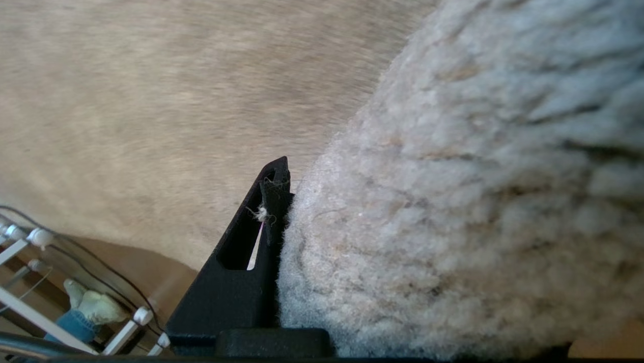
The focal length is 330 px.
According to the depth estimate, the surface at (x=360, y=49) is 16.0 cm from the camera.
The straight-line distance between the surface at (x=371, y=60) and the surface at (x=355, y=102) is 2.5 cm.
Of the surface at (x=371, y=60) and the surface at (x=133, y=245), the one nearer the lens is the surface at (x=371, y=60).
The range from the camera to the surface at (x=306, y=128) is 20.7 cm.
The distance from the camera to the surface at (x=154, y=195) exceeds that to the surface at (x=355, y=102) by 18.7 cm.
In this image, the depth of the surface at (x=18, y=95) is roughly 35.0 cm.
